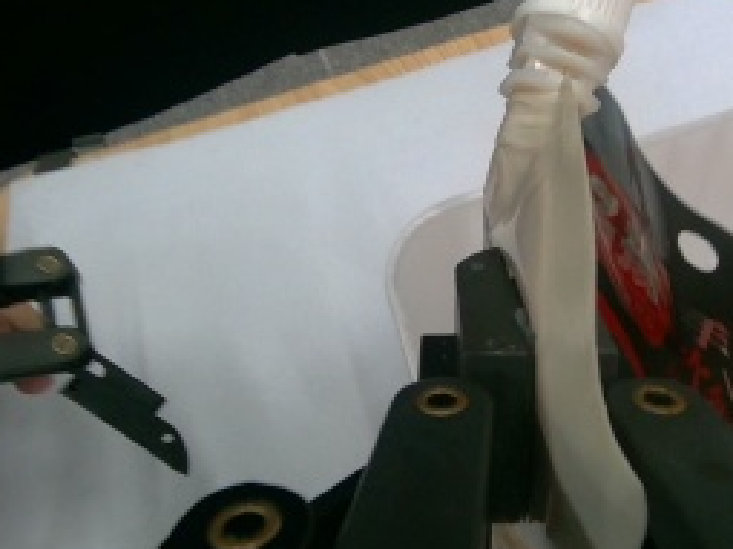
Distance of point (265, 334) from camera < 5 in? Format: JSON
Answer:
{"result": false}
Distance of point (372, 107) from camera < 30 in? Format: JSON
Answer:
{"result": true}
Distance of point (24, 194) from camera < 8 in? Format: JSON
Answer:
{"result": false}
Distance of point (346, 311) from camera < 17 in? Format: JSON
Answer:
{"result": true}
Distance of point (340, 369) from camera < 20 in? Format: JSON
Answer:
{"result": true}
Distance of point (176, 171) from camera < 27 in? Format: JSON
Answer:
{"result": true}
